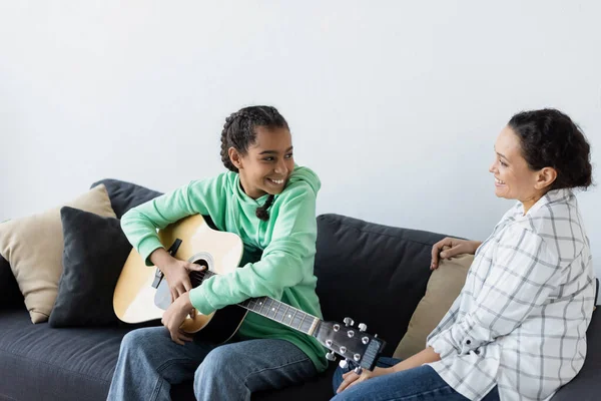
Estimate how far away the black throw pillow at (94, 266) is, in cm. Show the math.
Opposite edges: (97, 215), (85, 327)
Physical size ≈ 36.3 cm
Apparent size = √((97 − 85)² + (327 − 215)²) = 113 px
Focal length ≈ 820 px
Depth = focal length × physical size ÷ apparent size = 820 × 36.3 ÷ 113 = 263.4 cm
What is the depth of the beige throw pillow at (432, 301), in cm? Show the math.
Opposite edges: (457, 256), (409, 356)
Physical size ≈ 30.7 cm
Apparent size = √((457 − 409)² + (356 − 256)²) = 111 px
Depth = focal length × physical size ÷ apparent size = 820 × 30.7 ÷ 111 = 226.8 cm
